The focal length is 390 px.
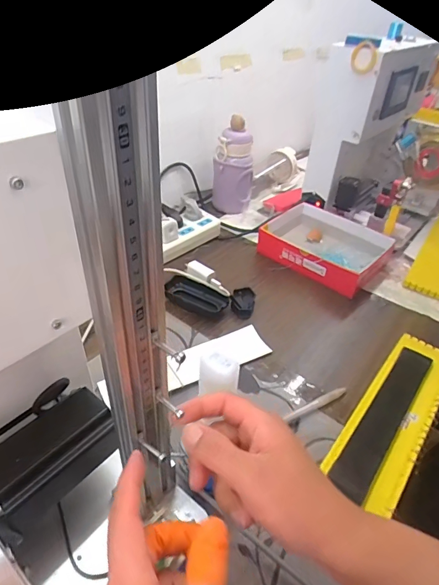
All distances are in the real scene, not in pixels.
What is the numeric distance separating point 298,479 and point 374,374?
34.8 cm

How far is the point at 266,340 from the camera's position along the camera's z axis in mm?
595

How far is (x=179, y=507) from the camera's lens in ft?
1.26

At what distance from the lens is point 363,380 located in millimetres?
548

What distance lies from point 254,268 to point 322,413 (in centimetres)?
32.4

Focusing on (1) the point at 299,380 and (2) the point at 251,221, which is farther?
(2) the point at 251,221

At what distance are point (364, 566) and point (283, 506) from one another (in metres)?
0.06

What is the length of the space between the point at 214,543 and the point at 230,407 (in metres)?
0.10

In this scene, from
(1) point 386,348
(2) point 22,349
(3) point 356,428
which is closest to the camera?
(2) point 22,349

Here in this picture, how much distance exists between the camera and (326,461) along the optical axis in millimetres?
443

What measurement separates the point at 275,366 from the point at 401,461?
0.19 m

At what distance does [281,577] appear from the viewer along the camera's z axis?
14.19 inches

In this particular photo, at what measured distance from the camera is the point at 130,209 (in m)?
0.18

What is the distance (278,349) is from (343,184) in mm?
443

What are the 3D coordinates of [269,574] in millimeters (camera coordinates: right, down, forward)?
(46, 262, 360)

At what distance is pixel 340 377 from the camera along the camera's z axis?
0.55 metres

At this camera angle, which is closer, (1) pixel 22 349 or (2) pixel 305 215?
(1) pixel 22 349

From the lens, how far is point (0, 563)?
0.18m

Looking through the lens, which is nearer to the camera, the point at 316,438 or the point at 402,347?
the point at 316,438

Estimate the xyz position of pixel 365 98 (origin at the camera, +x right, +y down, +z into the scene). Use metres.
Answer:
(0.262, -0.348, 0.697)

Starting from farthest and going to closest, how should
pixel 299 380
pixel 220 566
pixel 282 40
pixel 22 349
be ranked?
1. pixel 282 40
2. pixel 299 380
3. pixel 22 349
4. pixel 220 566

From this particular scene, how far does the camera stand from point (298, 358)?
57.4 centimetres

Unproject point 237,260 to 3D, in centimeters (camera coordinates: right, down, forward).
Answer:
(3.6, -6.3, 77.2)
